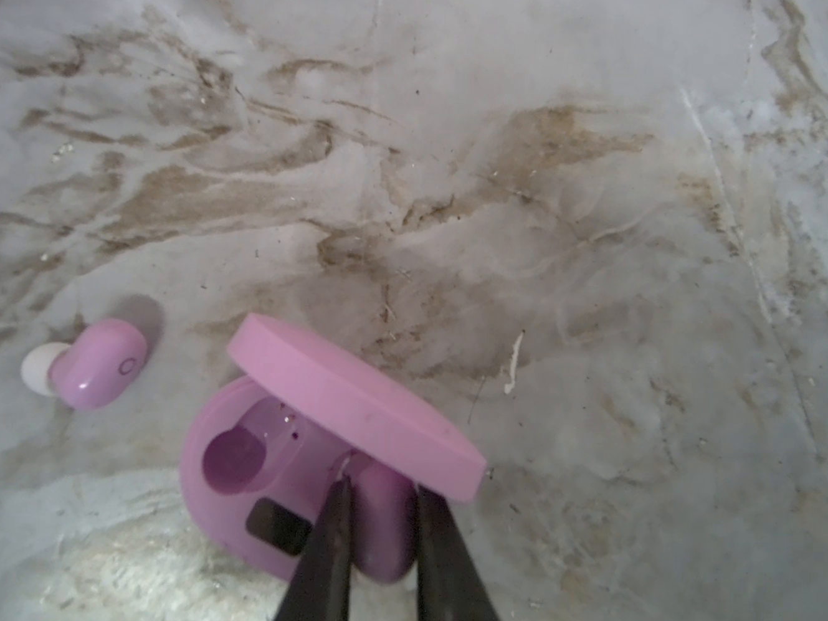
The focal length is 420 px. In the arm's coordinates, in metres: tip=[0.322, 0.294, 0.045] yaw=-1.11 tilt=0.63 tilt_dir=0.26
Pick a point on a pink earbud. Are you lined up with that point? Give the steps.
Pink earbud: at (383, 534)
Spot straight below the gripper: (379, 503)
Offset right in the image ≈ 0.000 m
Offset up in the image ≈ -0.003 m
Image right, in the arm's axes = (cos(yaw), sin(yaw)) = (cos(-1.11), sin(-1.11)) = (0.445, -0.896)
Image up, in the arm's axes = (-sin(yaw), cos(yaw)) = (0.896, 0.445)
Move = offset right × image right + offset up × image up = 0.000 × (0.445, -0.896) + (-0.003) × (0.896, 0.445) = (-0.003, -0.001) m
Goal = tip + move = (0.322, 0.294) + (-0.003, -0.001) = (0.319, 0.293) m
Length of the move = √((-0.003)² + (-0.001)²) = 0.003 m
Lined up (within 0.02 m)? 0.003 < 0.02, so yes
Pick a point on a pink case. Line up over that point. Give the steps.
Pink case: at (196, 497)
Spot straight below the gripper: (379, 503)
Offset right in the image ≈ -0.041 m
Offset up in the image ≈ 0.000 m
Image right, in the arm's axes = (cos(yaw), sin(yaw)) = (cos(-1.11), sin(-1.11)) = (0.445, -0.896)
Image up, in the arm's axes = (-sin(yaw), cos(yaw)) = (0.896, 0.445)
Move = offset right × image right + offset up × image up = -0.041 × (0.445, -0.896) + 0.000 × (0.896, 0.445) = (-0.018, 0.037) m
Goal = tip + move = (0.322, 0.294) + (-0.018, 0.037) = (0.304, 0.331) m
Length of the move = √((-0.018)² + 0.037²) = 0.041 m
Lined up already (within 0.02 m)? 0.041 ≥ 0.02, so no
